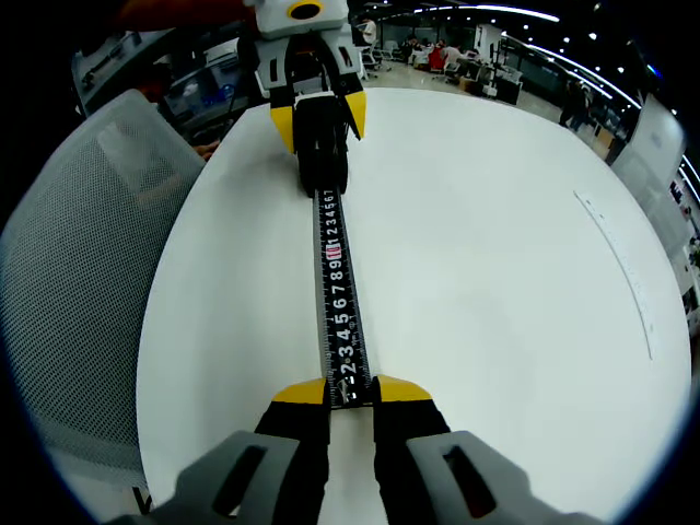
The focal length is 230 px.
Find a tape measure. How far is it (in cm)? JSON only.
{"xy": [348, 376], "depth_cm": 11.7}
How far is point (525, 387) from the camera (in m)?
0.113
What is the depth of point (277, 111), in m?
0.167
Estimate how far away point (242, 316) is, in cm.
15.0
